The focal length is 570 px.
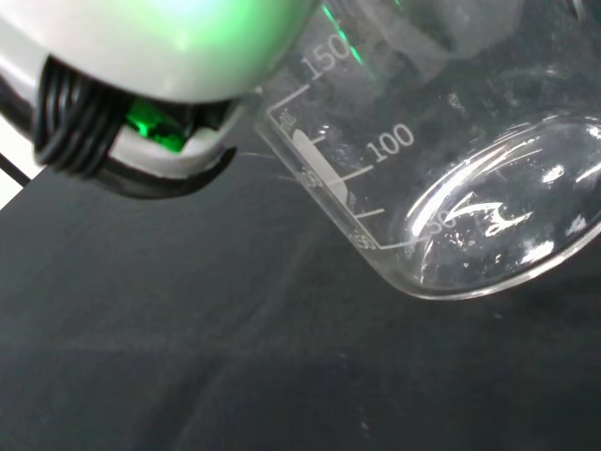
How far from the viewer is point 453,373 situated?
0.478 feet

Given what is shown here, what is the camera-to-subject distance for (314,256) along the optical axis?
21.9 cm

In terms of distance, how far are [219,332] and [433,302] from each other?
0.087m

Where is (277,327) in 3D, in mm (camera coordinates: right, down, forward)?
(-9, 35, 199)

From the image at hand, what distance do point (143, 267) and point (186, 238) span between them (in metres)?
0.027

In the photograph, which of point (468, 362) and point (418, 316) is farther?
point (418, 316)

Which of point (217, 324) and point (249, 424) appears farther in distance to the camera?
point (217, 324)

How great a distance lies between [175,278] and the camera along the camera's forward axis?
269 mm

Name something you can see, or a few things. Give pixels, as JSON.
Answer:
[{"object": "beaker", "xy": [440, 187]}]

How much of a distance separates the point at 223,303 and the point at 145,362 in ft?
0.125

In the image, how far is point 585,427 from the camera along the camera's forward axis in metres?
0.118

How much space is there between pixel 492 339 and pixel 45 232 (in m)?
0.391

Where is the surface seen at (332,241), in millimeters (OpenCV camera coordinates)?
(11, 6, 220)

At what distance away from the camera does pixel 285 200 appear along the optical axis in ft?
0.880

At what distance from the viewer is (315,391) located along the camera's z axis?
16.7cm

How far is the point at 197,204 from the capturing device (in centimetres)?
32.3

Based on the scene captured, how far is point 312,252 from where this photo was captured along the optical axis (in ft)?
0.729

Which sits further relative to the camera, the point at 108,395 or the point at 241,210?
the point at 241,210
